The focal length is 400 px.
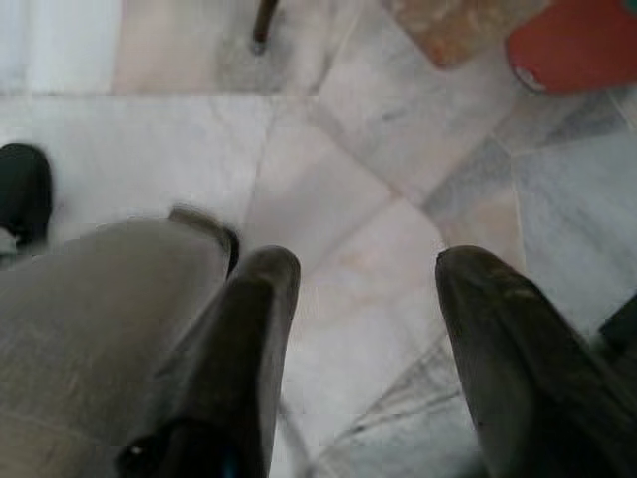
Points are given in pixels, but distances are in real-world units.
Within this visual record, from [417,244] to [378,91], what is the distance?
0.246 m

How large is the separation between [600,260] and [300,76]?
61.0 cm

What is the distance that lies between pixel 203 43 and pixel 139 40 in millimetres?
83

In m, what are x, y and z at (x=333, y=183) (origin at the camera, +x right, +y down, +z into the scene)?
(0.025, -0.078, 0.603)

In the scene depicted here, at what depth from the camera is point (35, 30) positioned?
1.655 ft

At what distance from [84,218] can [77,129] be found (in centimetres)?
11.9

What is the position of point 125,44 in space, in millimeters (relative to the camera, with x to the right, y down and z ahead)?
(-257, -256, 527)

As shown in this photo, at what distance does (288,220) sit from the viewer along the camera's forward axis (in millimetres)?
596

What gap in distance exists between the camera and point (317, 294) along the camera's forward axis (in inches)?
24.19

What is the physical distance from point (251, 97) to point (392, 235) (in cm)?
29.8

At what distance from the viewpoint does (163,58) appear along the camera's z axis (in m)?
0.538

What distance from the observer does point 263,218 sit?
1.931ft

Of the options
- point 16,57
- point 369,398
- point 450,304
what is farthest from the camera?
point 369,398

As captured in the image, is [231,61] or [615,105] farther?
[615,105]

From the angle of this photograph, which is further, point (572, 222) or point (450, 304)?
point (572, 222)

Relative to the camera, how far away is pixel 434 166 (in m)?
0.627

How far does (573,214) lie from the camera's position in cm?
68.1

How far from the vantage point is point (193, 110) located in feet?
1.814

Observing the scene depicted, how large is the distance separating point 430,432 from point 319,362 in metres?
0.235

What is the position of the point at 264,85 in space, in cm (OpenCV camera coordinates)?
(-7.7, -21.6, 56.7)

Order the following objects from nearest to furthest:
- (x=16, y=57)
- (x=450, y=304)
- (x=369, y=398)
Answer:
(x=450, y=304)
(x=16, y=57)
(x=369, y=398)

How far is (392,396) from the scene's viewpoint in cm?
65.1
